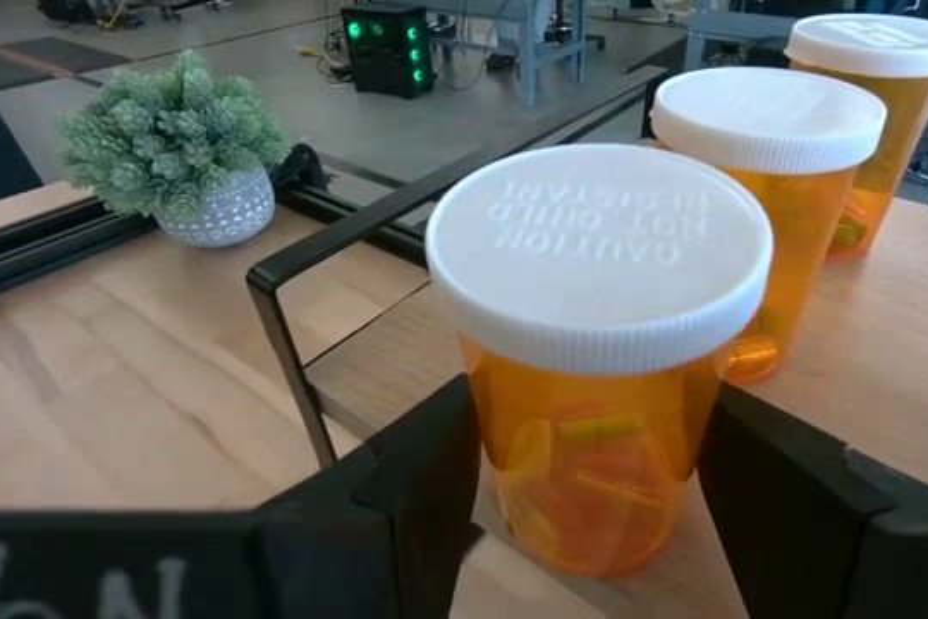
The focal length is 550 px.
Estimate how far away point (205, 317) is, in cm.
40.0
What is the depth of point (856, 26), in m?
0.166
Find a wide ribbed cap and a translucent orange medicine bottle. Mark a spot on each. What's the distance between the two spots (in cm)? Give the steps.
Wide ribbed cap: pixel (877, 45), depth: about 15.3 cm
Translucent orange medicine bottle: pixel (598, 241), depth: about 7.4 cm
Gap across the image: about 10.9 cm
Depth gap = 15.3 - 7.4 = 7.9 cm
Distance = sqrt(gap across the image^2 + depth gap^2) = sqrt(10.9^2 + 7.9^2) = 13.5 cm
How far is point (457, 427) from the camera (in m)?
0.081
